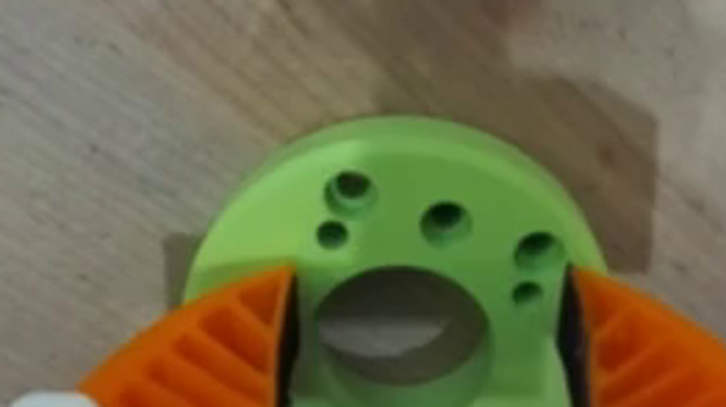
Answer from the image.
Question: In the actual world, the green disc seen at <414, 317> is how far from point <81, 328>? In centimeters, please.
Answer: About 7.3 centimeters apart.

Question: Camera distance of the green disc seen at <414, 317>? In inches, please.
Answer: I'd say 8.7 inches.

